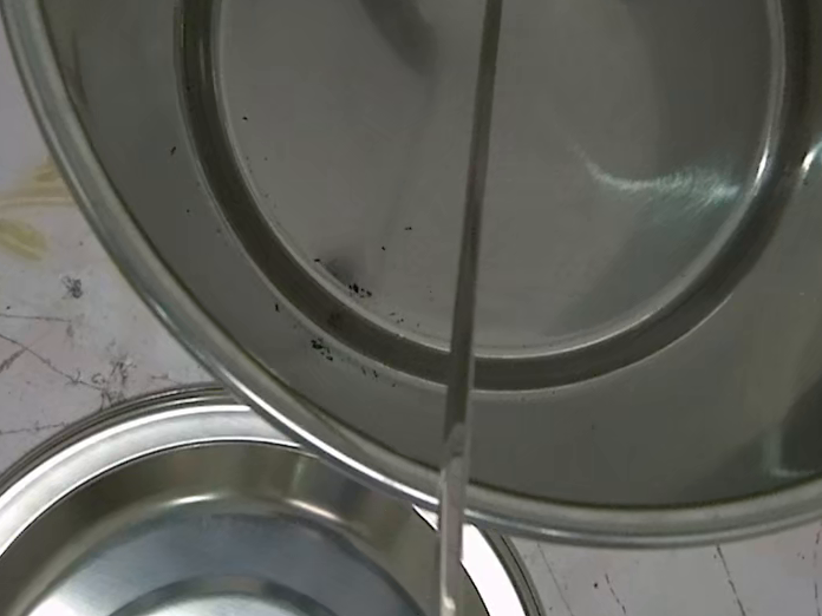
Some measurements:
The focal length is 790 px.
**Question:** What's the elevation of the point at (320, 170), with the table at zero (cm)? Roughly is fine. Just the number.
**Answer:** 0

